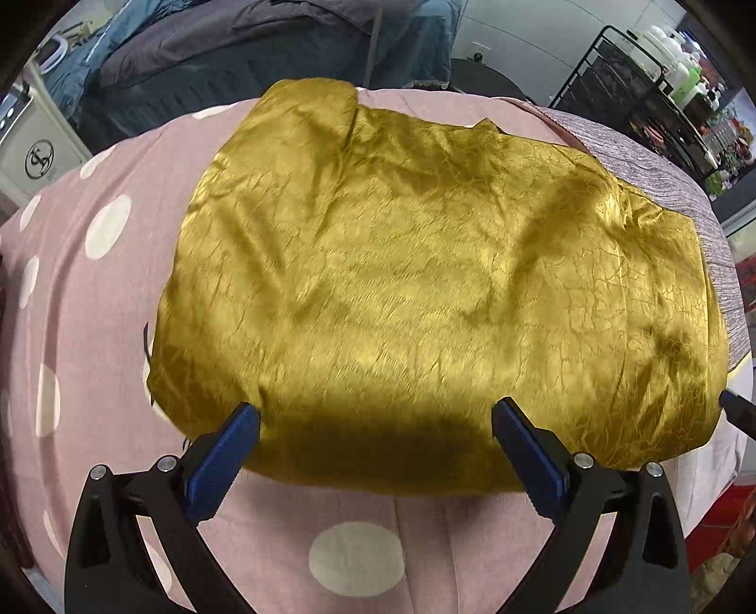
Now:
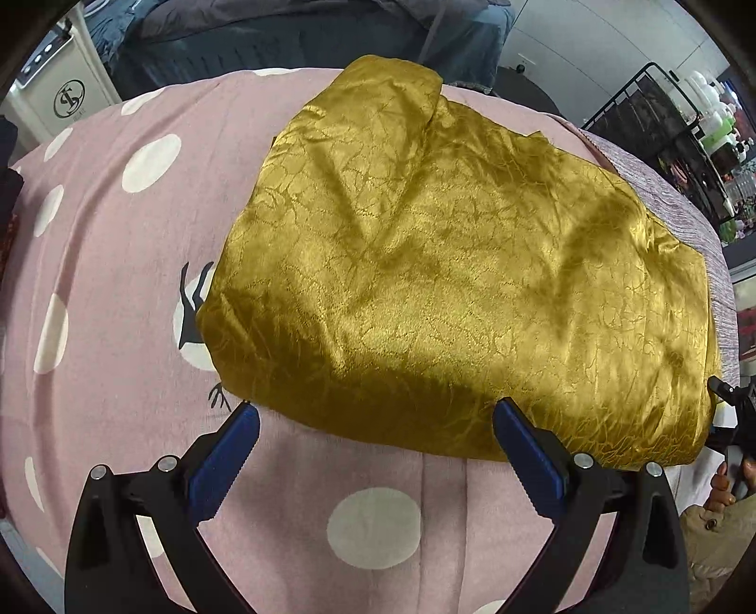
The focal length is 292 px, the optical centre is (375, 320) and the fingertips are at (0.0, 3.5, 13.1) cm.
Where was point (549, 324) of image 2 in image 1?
[490, 349]
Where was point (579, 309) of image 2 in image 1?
[534, 319]
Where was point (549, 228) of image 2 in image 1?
[489, 231]
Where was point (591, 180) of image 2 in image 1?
[545, 161]
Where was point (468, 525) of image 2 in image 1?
[453, 549]
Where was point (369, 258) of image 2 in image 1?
[282, 310]
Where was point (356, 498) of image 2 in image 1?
[332, 532]
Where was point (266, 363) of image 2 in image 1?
[203, 424]
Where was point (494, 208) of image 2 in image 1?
[414, 224]
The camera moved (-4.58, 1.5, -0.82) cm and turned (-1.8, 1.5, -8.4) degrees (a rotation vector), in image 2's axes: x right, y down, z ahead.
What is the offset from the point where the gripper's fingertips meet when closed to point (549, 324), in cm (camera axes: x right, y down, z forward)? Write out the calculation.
In image 1: (490, 349)
Lens distortion: too large to triangulate
Depth: about 13.7 cm
Right of the camera: about 9.3 cm
Down from the camera: about 0.2 cm
Offset = (right, down, depth) - fingertips = (9.3, 0.2, 13.7) - (0.0, 3.5, 13.1) = (9.3, -3.3, 0.6) cm
Between the fingers? no
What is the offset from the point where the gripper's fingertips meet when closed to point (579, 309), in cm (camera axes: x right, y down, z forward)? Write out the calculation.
In image 1: (534, 319)
Lens distortion: too large to triangulate
Depth: about 14.4 cm
Right of the camera: about 12.2 cm
Down from the camera: about -0.7 cm
Offset = (right, down, depth) - fingertips = (12.2, -0.7, 14.4) - (0.0, 3.5, 13.1) = (12.2, -4.2, 1.3) cm
Between the fingers? no
